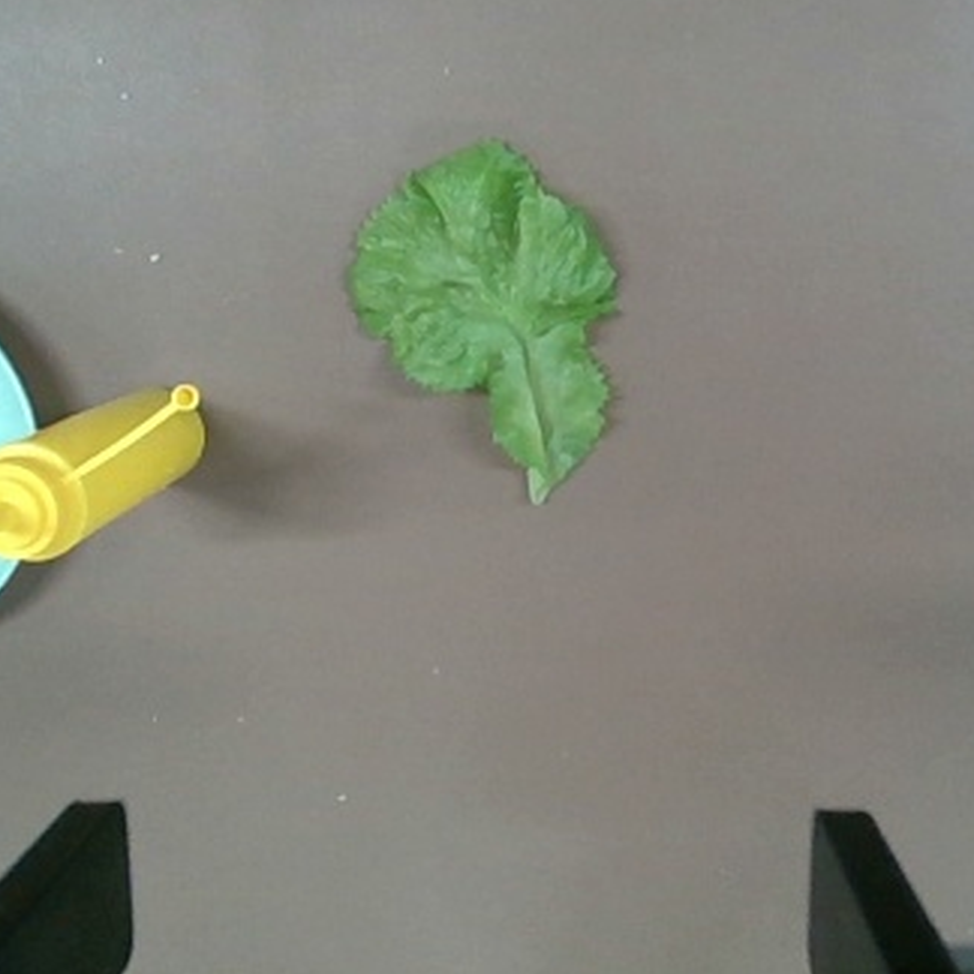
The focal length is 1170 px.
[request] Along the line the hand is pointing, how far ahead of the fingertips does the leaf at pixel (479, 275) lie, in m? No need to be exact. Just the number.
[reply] 0.39
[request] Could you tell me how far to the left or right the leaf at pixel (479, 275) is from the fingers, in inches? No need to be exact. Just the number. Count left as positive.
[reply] 1
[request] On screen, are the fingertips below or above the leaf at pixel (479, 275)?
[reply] below
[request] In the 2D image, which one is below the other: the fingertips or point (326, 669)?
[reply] the fingertips
